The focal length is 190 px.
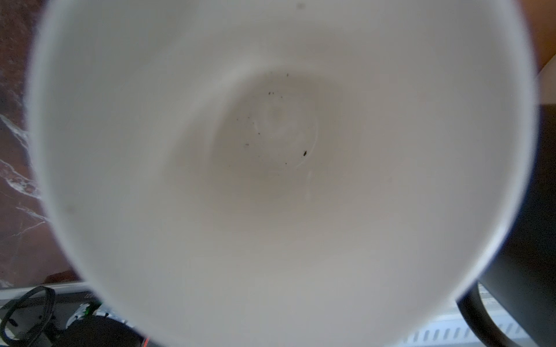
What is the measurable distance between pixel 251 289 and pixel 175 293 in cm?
2.6

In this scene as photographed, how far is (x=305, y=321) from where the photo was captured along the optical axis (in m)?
0.065

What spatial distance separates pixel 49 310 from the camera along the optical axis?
6.99 inches

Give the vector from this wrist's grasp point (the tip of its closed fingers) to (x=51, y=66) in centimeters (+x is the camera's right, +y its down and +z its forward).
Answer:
(-5.5, -7.5, -4.6)

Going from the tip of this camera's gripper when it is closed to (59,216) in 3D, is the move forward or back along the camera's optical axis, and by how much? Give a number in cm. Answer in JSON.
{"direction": "back", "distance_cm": 4.2}

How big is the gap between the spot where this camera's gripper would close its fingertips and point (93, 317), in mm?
184

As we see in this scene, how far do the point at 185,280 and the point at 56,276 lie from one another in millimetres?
212

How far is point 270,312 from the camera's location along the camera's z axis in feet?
0.203

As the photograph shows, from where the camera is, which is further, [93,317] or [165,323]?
[93,317]

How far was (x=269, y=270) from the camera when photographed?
6.4 cm

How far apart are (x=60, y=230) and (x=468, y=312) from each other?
19.8cm

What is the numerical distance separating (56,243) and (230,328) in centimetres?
20.5

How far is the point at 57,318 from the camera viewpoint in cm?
18.1

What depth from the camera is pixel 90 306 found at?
173 mm

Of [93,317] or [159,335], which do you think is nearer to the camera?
[159,335]

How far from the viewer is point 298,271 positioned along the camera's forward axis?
0.198ft

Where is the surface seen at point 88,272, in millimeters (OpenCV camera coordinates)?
(-53, 26, 54)

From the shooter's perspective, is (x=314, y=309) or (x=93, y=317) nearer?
(x=314, y=309)

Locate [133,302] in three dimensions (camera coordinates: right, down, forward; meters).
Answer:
(-0.042, 0.035, 0.057)

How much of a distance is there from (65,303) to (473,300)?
32.3 cm

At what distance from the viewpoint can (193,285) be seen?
6.8 centimetres

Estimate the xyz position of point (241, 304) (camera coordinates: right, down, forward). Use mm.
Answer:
(-13, 43, 69)

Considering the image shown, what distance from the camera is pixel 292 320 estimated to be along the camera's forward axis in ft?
0.184

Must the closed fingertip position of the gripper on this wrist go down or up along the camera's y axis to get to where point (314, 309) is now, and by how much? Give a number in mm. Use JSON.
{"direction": "up", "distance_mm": 18}
